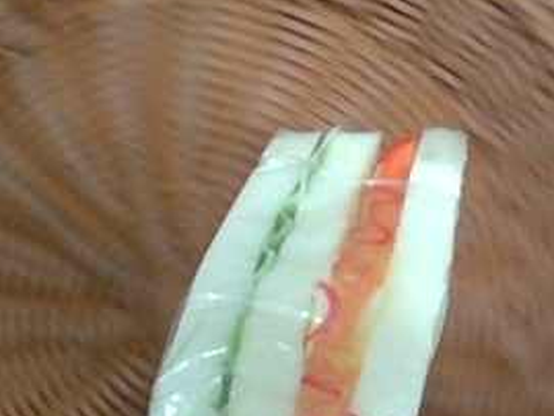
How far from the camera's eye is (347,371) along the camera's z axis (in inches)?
5.43

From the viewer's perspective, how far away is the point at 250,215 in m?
0.16

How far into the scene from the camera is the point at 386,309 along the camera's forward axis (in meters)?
0.14

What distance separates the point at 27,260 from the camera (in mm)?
278

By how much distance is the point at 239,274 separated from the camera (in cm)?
15.0

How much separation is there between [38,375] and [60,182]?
0.222 ft

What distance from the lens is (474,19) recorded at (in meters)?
0.24

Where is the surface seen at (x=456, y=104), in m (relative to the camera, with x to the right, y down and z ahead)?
(0.059, -0.034, 0.263)

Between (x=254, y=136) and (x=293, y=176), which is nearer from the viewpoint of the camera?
(x=293, y=176)

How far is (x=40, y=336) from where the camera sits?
27.9cm

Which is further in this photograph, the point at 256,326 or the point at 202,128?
the point at 202,128

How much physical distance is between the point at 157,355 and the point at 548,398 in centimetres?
13.5

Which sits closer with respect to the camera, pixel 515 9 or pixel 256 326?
pixel 256 326

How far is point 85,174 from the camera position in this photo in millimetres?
276

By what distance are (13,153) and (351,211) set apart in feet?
0.52

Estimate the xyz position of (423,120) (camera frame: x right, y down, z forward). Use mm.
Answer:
(49, -29, 267)

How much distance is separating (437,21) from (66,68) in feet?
0.40

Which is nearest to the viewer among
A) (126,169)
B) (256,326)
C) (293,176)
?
(256,326)

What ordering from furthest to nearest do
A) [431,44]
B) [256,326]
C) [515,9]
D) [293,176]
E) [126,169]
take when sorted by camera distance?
[126,169], [431,44], [515,9], [293,176], [256,326]

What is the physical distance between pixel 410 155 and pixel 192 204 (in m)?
0.13

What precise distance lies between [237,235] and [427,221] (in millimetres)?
37

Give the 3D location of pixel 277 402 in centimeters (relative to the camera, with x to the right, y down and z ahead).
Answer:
(0.0, 3.3, 13.4)

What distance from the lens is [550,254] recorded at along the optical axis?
254mm
